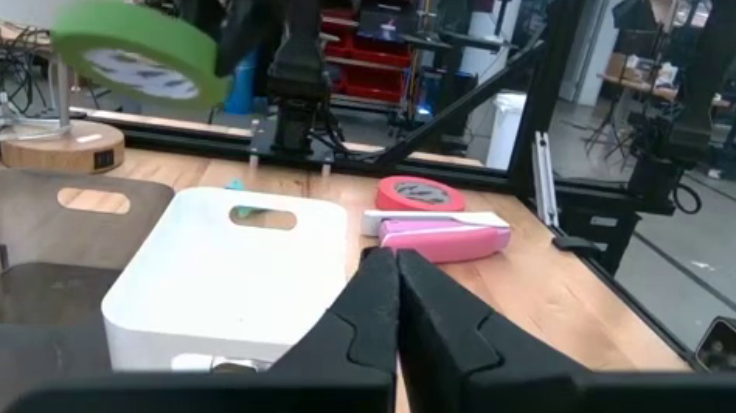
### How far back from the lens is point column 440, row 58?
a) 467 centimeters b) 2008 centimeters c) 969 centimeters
a) 467 centimeters

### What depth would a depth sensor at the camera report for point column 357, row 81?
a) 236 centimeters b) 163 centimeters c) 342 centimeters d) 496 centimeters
d) 496 centimeters

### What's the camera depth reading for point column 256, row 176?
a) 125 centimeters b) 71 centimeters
b) 71 centimeters

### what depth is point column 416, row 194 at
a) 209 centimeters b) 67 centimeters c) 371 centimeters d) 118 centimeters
b) 67 centimeters

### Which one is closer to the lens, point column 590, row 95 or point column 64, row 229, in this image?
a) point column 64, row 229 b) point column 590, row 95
a) point column 64, row 229

